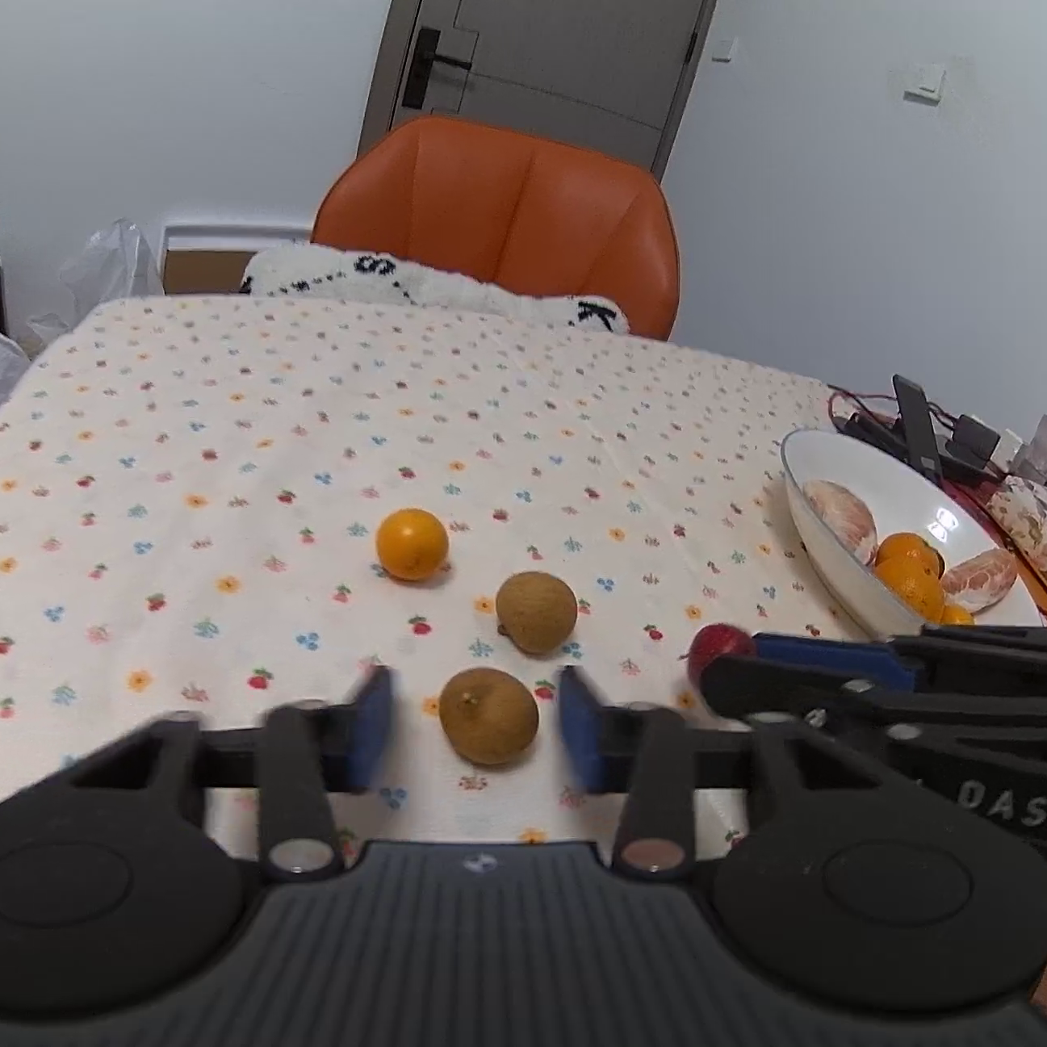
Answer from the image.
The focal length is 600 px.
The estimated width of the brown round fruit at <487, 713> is 1.0 inches.
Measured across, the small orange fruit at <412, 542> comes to 1.0 inches.
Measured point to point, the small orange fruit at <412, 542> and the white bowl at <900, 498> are 13.4 inches apart.
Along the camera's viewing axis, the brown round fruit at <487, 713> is 6.1 inches out.
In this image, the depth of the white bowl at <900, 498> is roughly 13.3 inches.
